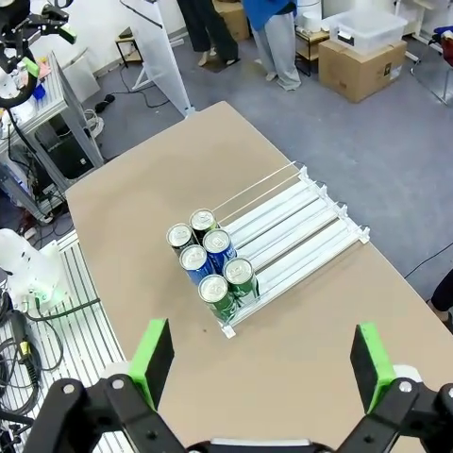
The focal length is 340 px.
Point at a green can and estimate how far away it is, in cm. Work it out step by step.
Location: (239, 273)
Endpoints: (229, 285), (254, 274)
Apparent size = sqrt((254 - 229)^2 + (285 - 274)^2) = 27 px
Physical size: about 4.9 cm
Depth = focal length * physical size / apparent size = 340 * 4.9 / 27 = 61.7 cm
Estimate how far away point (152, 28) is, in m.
1.704
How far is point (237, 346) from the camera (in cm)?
66.3
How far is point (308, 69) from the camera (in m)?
2.504
